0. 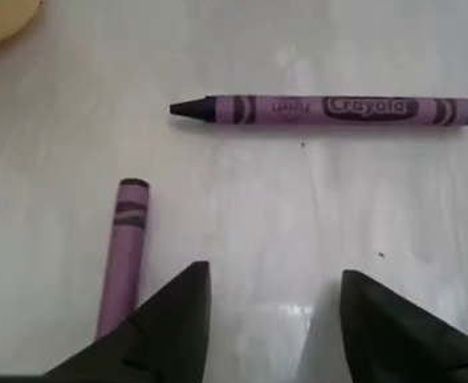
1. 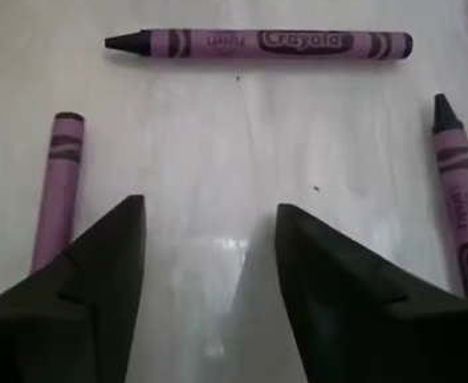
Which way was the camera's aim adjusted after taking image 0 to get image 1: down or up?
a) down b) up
a) down
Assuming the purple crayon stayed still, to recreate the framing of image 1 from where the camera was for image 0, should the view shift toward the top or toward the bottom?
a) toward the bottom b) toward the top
a) toward the bottom
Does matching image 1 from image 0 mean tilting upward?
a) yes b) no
b) no
